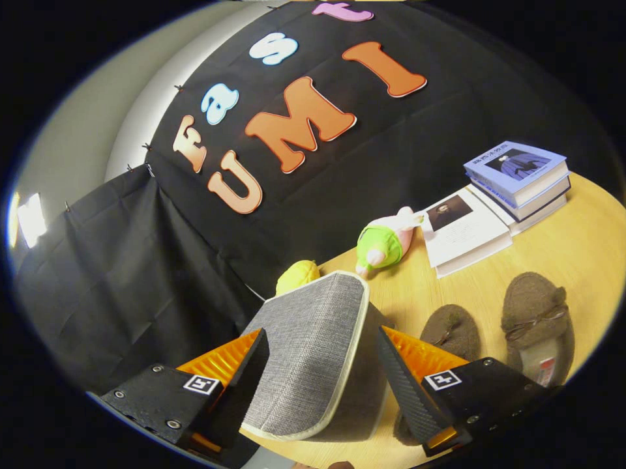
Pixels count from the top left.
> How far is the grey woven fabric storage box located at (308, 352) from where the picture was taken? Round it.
16 cm or so.
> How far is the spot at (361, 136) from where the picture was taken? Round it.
62 cm or so.
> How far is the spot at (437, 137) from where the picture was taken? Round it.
53 cm or so.
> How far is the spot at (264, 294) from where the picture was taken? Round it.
119 cm or so.
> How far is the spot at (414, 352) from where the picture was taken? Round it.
9 cm or so.
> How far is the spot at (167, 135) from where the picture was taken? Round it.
88 cm or so.
